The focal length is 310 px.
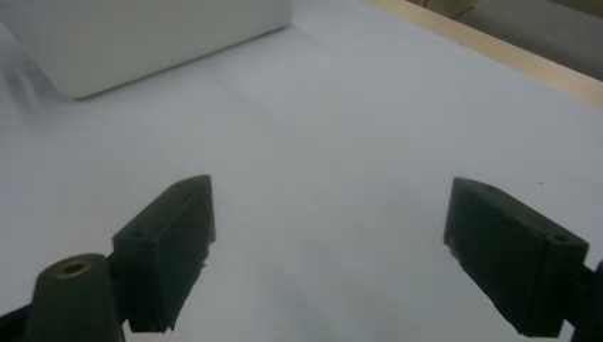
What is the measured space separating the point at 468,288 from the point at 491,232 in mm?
121

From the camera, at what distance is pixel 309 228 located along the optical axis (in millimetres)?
207

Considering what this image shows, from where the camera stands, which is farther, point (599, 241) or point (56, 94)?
point (56, 94)

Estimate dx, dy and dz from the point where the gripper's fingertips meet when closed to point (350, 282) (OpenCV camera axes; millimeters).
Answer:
(21, 60, 71)

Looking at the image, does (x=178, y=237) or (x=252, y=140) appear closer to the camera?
(x=178, y=237)

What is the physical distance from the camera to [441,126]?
0.877ft

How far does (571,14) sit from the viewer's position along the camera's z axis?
1868 millimetres

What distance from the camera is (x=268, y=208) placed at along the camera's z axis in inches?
8.52

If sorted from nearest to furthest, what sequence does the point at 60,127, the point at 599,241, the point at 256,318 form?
the point at 256,318, the point at 599,241, the point at 60,127

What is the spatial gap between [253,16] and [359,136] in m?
0.188

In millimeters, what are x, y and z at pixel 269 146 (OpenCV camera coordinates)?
(-26, -20, 254)

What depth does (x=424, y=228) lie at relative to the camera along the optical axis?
20.5cm

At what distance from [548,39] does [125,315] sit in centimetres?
227.7

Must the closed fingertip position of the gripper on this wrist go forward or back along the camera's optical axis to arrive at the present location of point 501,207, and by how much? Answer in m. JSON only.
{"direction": "back", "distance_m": 0.036}

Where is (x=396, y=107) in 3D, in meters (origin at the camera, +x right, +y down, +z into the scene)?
(0.087, -0.058, 0.284)

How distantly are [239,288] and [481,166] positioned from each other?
0.198 metres

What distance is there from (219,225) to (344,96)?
16.8 centimetres

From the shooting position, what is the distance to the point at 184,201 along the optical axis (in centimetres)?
7.9

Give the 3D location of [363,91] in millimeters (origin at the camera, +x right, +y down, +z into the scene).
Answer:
(60, -76, 298)

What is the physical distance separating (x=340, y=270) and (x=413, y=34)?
0.994ft

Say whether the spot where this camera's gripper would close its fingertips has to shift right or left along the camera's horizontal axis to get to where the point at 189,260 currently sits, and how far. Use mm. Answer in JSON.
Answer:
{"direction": "left", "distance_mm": 38}

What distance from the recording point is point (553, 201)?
0.706ft

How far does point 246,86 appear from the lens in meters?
0.303

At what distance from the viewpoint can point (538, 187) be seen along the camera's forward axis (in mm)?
223

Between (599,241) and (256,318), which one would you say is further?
(599,241)

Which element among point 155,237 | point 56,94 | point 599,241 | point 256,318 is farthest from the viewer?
point 56,94

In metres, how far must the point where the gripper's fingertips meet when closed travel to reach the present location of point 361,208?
0.110
